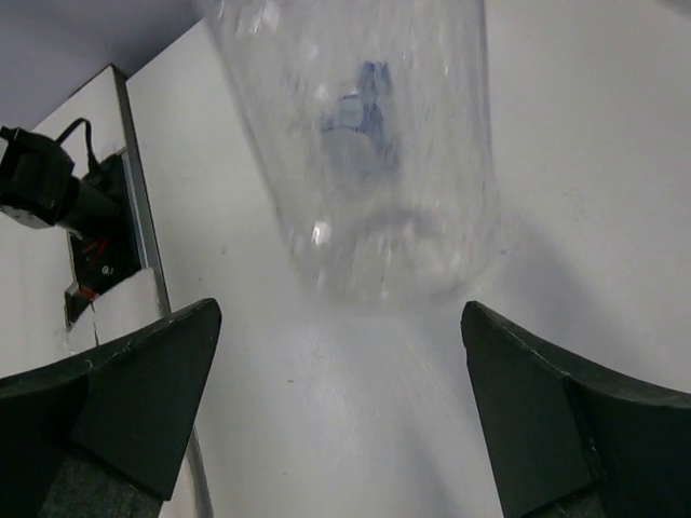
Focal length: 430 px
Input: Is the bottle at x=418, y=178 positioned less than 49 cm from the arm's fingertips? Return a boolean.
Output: True
